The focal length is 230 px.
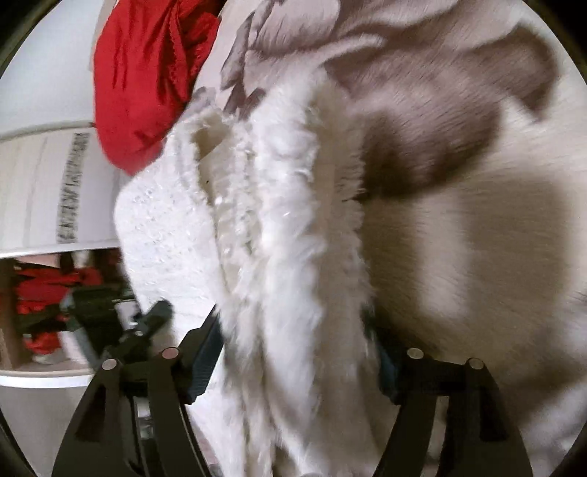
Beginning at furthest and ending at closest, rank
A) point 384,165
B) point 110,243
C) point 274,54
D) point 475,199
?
point 110,243 → point 274,54 → point 384,165 → point 475,199

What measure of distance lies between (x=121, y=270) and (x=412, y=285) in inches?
66.83

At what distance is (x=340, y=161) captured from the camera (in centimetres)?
11.2

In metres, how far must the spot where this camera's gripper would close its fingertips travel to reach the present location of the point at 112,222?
1.522

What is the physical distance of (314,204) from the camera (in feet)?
0.311

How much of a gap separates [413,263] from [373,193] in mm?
41

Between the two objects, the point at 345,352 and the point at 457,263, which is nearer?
the point at 457,263

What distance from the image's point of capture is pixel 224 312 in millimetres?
115

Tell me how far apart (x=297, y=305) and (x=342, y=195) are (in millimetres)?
62

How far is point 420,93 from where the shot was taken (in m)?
0.075

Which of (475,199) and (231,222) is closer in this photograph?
(475,199)

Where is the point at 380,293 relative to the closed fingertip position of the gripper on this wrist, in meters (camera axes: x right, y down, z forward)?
(0.045, -0.013, -0.019)

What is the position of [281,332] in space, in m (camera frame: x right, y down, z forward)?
(-0.005, 0.037, 0.095)

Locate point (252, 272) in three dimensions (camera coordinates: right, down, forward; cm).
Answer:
(-2.0, 1.2, 10.8)

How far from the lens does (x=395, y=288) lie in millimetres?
103

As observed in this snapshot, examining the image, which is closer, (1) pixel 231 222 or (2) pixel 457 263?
(2) pixel 457 263

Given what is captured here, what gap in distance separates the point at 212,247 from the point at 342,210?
7.4cm

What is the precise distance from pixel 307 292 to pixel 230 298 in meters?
0.046

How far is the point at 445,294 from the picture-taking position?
81mm

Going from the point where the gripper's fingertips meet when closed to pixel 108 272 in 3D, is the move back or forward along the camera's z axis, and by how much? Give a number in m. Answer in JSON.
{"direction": "forward", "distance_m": 1.046}

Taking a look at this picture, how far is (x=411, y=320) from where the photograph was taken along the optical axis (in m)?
0.097

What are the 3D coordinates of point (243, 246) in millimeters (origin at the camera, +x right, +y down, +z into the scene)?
(-24, -1, 111)

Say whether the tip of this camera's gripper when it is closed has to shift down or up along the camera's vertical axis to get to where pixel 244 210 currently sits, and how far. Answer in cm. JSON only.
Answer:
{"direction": "up", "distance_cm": 5.6}

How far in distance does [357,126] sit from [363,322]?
108 millimetres

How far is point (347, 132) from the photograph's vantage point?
111 millimetres

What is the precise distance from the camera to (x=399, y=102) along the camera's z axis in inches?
3.36

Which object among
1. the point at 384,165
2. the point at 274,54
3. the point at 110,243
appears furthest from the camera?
the point at 110,243
